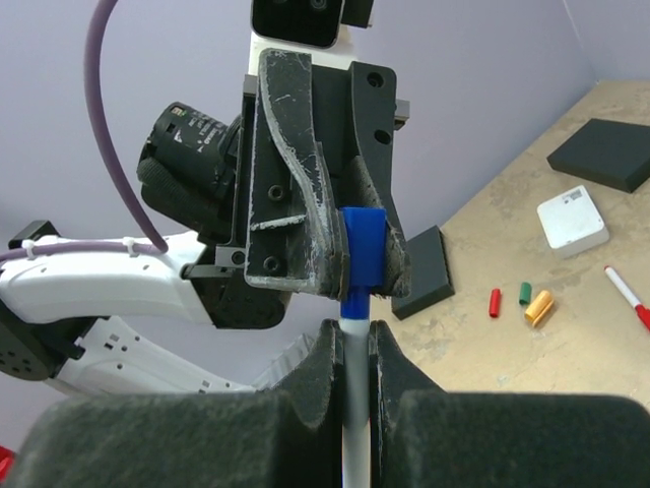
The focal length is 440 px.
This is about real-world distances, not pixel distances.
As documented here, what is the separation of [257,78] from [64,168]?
0.569m

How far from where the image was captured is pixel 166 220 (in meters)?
0.701

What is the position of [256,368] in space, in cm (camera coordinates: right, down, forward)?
(-12.7, 23.4, 84.1)

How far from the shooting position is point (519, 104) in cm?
77.1

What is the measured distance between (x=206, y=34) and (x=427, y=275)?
0.474 meters

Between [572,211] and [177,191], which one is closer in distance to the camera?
[177,191]

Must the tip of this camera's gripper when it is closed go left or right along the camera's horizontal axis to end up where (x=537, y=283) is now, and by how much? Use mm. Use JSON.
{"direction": "right", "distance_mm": 267}

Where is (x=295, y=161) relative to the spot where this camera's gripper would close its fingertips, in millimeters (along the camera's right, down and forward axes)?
(-21, -56, 4)

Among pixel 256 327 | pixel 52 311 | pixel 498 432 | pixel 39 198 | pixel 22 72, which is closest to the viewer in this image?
pixel 498 432

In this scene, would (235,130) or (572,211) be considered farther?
(572,211)

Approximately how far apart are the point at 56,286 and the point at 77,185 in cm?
34.8

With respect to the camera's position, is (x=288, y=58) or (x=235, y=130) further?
(x=235, y=130)

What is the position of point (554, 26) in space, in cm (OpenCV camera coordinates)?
(40.0, -38.0, 73.9)

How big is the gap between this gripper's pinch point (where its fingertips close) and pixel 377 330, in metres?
0.029

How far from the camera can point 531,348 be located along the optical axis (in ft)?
1.625

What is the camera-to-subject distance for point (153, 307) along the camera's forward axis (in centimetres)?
36.0

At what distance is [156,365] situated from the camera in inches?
18.52

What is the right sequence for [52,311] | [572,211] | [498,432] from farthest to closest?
[572,211], [52,311], [498,432]

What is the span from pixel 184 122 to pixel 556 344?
0.443 m

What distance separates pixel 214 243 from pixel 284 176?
0.135 metres

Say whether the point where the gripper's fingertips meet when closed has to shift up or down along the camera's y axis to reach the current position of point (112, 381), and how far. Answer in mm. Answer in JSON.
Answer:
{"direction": "down", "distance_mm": 107}

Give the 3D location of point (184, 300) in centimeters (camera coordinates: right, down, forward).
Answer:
(-10.5, 4.2, 34.0)

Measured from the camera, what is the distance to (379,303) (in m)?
0.757

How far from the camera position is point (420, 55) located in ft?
2.320

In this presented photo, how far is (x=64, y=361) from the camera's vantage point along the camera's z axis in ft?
1.409

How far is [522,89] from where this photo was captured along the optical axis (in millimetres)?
764

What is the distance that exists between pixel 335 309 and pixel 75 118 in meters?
0.510
